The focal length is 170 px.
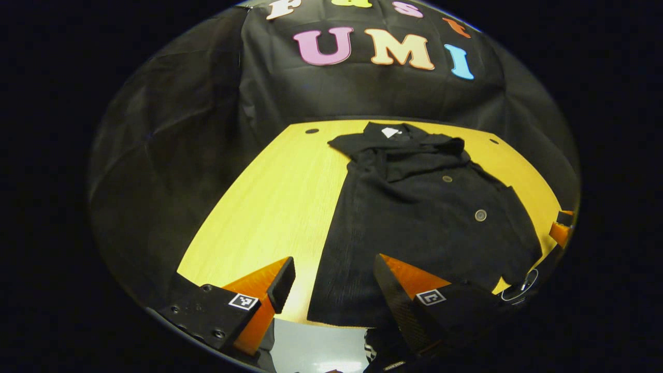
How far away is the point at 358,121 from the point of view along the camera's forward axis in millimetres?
624

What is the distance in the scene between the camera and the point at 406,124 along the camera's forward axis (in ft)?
1.490

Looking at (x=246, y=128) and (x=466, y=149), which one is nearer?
(x=466, y=149)

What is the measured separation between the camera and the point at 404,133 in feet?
1.425

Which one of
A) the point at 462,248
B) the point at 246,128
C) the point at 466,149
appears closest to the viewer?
the point at 462,248

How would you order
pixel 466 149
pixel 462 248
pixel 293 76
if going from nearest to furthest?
pixel 462 248 → pixel 466 149 → pixel 293 76

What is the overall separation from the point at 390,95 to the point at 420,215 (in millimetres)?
757

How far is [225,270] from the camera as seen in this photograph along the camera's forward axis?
175 mm

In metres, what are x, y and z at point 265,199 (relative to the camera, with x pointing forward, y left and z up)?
(0.294, 0.124, -0.024)

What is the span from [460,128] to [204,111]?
3.548 feet

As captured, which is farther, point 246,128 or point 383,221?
point 246,128

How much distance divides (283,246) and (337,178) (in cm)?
17.8

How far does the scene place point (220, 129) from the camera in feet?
1.752

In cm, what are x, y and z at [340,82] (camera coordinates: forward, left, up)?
(66.3, -4.6, 60.1)

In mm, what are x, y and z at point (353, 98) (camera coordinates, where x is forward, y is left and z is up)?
(716, -112, 518)

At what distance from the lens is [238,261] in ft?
0.627

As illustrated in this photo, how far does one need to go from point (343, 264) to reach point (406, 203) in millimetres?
143

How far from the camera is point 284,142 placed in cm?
51.0

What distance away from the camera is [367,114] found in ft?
2.516

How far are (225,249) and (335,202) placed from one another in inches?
8.17

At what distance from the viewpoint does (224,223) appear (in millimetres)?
250

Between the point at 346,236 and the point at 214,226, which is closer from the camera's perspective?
the point at 346,236

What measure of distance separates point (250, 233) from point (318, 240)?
0.370ft
